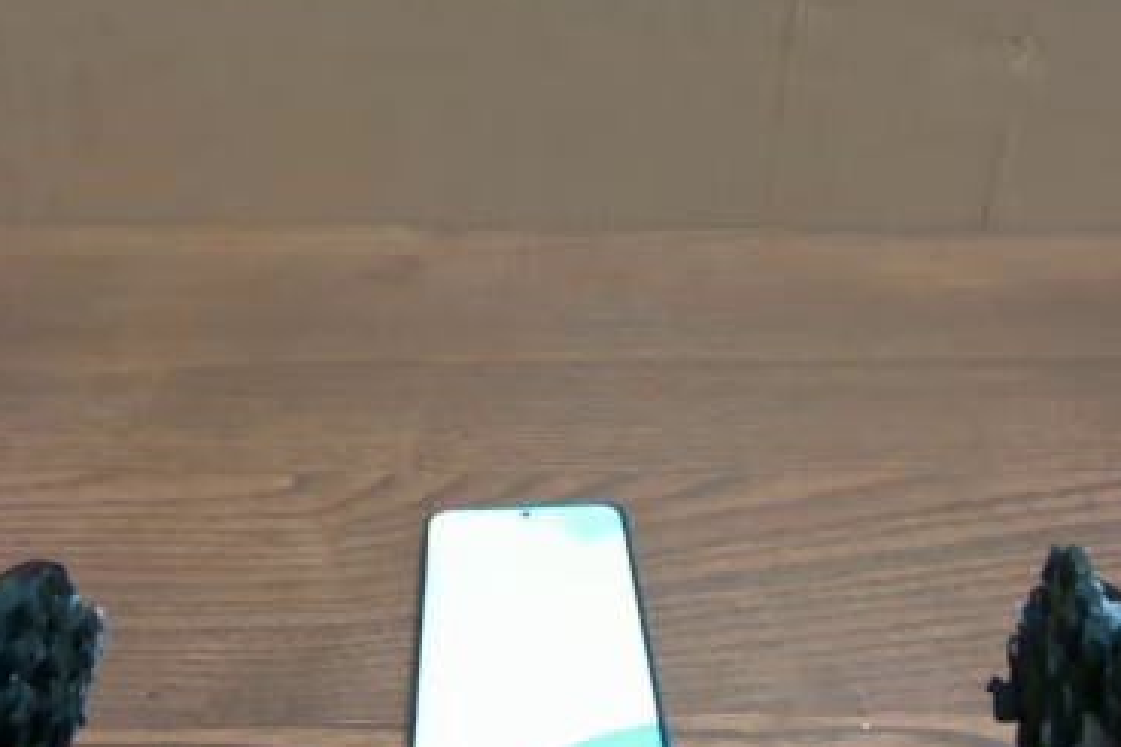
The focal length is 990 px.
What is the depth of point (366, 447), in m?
0.42
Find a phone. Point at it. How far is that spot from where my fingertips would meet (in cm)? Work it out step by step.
Where the fingertips would meet: pixel (557, 618), depth ≈ 9.5 cm
Phone: pixel (542, 727), depth ≈ 29.0 cm
Ahead = object depth − fingertip depth = 29.0 − 9.5 = 19.5 cm
Right of the fingertips ≈ -0.7 cm
Down from the fingertips ≈ 10.1 cm
Straight-line distance = √(ahead² + right² + down²) = √(19.5² + (-0.7)² + 10.1²) = 22.0 cm
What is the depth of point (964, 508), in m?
0.40
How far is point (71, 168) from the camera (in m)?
0.61
